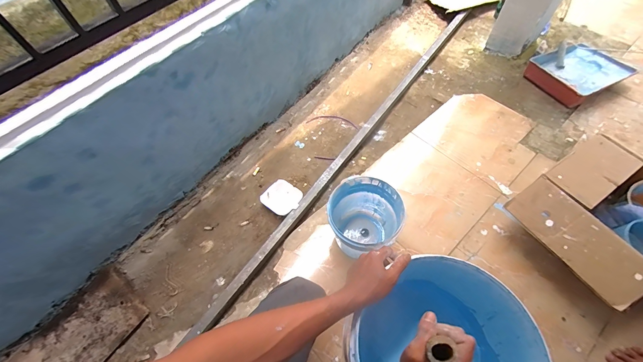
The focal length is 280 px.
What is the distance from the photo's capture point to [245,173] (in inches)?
43.79

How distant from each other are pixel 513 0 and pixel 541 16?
0.448ft

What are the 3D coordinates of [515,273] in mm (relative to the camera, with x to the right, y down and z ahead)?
(588, 279, 862)

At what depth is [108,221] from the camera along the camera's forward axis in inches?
32.78

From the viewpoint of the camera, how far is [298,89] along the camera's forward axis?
1276 mm

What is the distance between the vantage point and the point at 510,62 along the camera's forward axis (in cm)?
135.2

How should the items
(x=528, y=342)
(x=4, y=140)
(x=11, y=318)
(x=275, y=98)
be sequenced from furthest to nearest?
(x=275, y=98) → (x=11, y=318) → (x=4, y=140) → (x=528, y=342)

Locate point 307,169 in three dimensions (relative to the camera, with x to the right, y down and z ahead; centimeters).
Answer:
(-5.6, -4.3, 110.6)

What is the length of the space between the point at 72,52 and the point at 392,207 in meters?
0.869

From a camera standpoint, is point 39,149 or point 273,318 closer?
point 273,318

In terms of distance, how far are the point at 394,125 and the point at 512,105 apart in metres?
0.532

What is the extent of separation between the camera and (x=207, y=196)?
106.4cm

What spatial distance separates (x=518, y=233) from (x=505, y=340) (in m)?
0.502

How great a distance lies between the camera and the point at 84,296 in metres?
0.858

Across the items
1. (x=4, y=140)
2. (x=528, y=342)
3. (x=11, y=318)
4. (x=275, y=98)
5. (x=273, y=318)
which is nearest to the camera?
(x=273, y=318)

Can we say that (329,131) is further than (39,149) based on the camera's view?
Yes

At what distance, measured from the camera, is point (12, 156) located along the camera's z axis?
58.7cm

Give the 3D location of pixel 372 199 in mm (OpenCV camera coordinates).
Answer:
(164, 60, 914)

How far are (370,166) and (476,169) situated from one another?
0.389 meters

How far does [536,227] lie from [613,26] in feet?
4.778

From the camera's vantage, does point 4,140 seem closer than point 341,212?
Yes

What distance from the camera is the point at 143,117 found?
0.766m

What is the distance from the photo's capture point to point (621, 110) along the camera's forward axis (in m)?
1.180
